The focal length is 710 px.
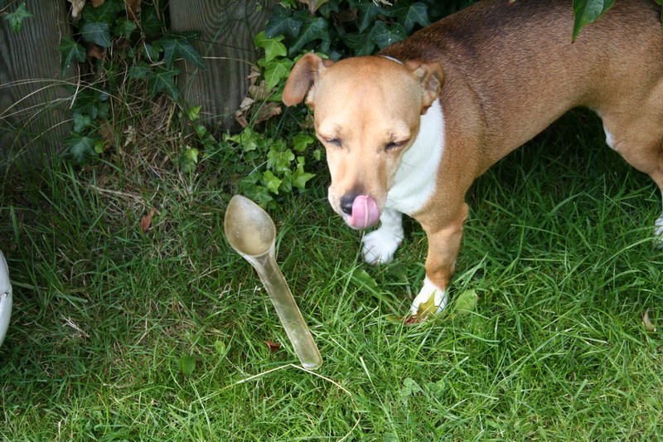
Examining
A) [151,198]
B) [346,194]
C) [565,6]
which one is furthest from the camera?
[151,198]

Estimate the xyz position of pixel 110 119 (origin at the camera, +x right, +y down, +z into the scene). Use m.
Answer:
(-1.05, -0.49, 3.37)

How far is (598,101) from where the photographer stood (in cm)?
297

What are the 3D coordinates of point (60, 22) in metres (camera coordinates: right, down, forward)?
(-1.17, -0.85, 3.03)

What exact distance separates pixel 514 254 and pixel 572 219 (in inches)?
14.1

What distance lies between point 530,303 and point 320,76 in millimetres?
1360

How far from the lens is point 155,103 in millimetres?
3422

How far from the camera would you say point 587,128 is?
357 centimetres

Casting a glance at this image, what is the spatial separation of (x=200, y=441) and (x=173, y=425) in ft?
0.44

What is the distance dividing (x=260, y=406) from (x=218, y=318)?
18.3 inches

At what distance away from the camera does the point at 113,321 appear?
3090 mm

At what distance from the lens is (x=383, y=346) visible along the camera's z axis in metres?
2.97

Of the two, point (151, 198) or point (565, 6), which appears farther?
point (151, 198)

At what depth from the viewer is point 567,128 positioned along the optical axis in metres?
3.62

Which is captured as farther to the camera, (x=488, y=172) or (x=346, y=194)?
(x=488, y=172)

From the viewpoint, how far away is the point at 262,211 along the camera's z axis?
2.80m

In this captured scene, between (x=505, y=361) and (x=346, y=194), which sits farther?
(x=505, y=361)

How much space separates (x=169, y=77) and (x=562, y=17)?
1704 mm

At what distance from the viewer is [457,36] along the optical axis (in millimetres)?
2859

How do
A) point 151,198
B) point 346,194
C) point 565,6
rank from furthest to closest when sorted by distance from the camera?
point 151,198
point 565,6
point 346,194

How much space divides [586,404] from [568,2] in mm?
1599

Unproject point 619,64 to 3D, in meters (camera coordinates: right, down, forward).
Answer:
(1.14, -0.62, 2.80)

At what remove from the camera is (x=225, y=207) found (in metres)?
3.42
